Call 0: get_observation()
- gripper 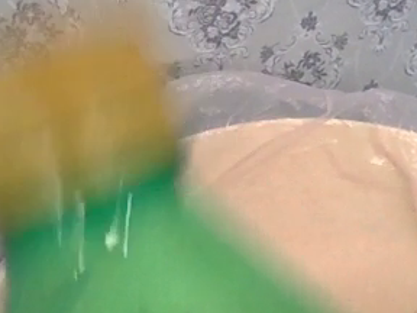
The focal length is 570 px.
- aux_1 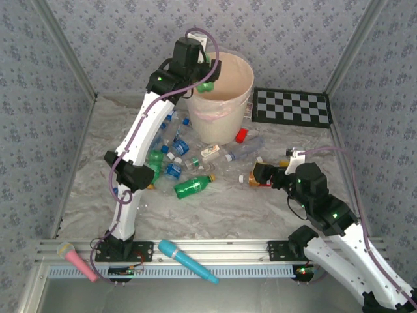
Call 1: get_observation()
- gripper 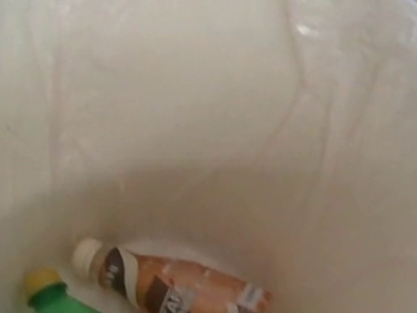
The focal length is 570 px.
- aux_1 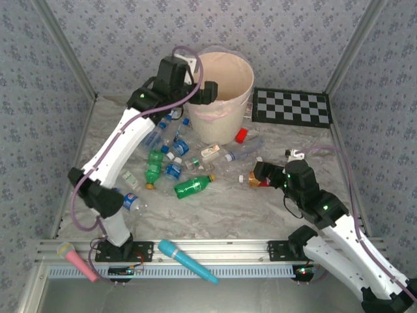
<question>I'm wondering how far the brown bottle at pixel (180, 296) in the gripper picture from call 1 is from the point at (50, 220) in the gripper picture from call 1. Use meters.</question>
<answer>Measured in 3D, the distance from the point at (50, 220) in the gripper picture from call 1 to the brown bottle at pixel (180, 296) in the gripper picture from call 1 is 0.113 m.</answer>
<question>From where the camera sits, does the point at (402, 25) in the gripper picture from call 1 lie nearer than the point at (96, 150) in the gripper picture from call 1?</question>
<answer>yes</answer>
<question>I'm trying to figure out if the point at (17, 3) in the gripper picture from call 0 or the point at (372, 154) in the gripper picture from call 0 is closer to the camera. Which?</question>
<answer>Between the point at (17, 3) in the gripper picture from call 0 and the point at (372, 154) in the gripper picture from call 0, the one closer to the camera is the point at (372, 154) in the gripper picture from call 0.</answer>
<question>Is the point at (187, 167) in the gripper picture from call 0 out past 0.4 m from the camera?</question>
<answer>no</answer>
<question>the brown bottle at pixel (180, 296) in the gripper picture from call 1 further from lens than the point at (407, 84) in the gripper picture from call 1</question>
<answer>yes</answer>
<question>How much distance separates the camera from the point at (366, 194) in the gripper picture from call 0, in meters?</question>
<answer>Measured from the camera, the point at (366, 194) in the gripper picture from call 0 is 0.287 m away.</answer>
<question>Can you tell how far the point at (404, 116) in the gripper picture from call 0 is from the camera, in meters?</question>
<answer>By my estimate, the point at (404, 116) in the gripper picture from call 0 is 0.265 m from the camera.</answer>
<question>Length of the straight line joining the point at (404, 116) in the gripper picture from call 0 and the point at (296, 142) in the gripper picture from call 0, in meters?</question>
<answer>The vector from the point at (404, 116) in the gripper picture from call 0 to the point at (296, 142) in the gripper picture from call 0 has a length of 0.051 m.</answer>
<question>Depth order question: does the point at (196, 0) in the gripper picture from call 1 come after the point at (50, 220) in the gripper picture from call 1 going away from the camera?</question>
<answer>no</answer>
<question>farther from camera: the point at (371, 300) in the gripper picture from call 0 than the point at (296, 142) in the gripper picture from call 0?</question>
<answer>yes</answer>
